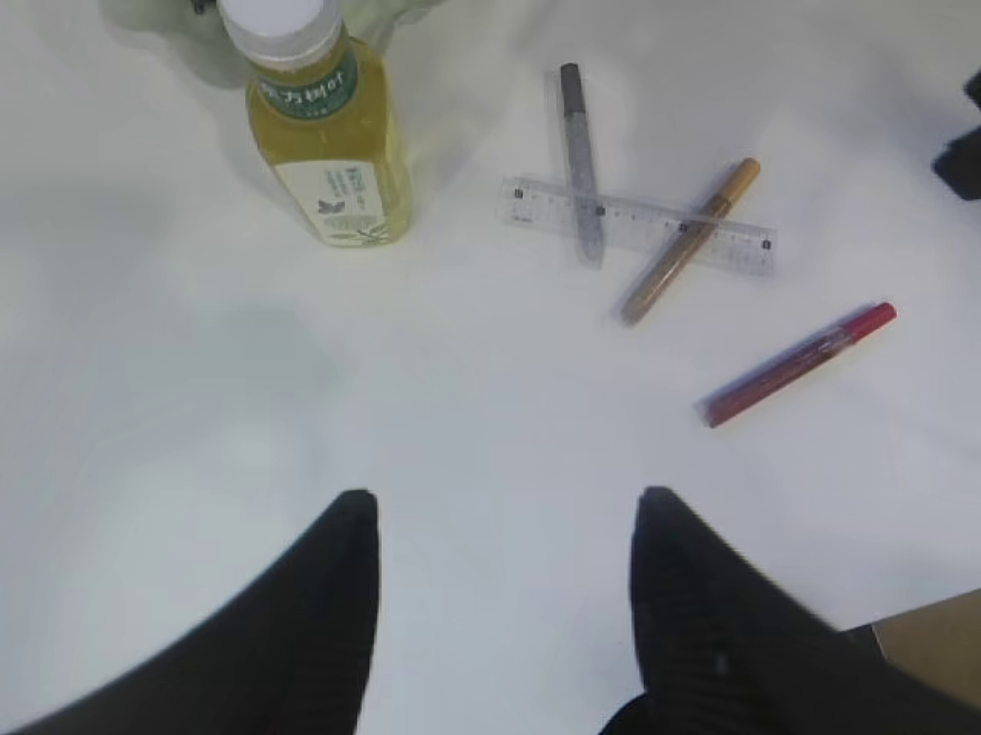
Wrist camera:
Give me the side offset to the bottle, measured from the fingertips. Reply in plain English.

About 7.3 cm to the left.

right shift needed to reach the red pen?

Yes

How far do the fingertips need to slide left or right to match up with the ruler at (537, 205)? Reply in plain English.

2.3 cm to the right, approximately.

